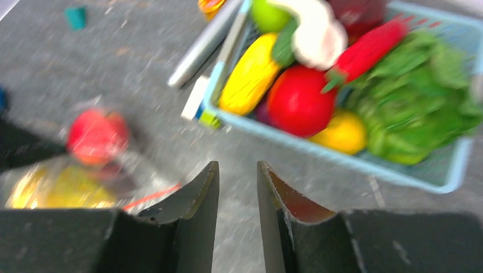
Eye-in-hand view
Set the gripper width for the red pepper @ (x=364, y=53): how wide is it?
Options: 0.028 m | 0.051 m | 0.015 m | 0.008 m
0.028 m
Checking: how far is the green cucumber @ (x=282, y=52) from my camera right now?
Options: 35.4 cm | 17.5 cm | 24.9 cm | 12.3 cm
24.9 cm
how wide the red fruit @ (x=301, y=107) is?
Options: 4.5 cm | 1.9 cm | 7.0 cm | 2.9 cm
7.0 cm
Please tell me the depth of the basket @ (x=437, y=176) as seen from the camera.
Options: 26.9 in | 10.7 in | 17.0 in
10.7 in
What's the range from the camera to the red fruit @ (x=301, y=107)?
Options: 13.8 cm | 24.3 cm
24.3 cm
